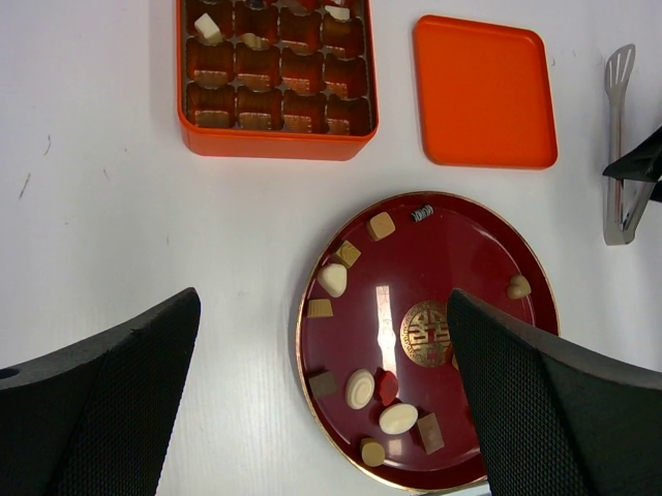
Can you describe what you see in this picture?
A round dark red tray holding small candy-like pieces sits on a white table, near an orange-red compartment box, a flat orange square piece and a pair of metal tongs, with two dark gripper fingers in the foreground.
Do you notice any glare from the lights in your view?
Yes, a bright streak of light reflects off the shiny red surface.
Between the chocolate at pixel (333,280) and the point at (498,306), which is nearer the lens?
chocolate at pixel (333,280)
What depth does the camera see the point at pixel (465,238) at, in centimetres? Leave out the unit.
46.1
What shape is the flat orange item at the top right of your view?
A square with rounded corners.
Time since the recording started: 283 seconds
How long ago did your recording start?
The recording started 283 seconds ago.
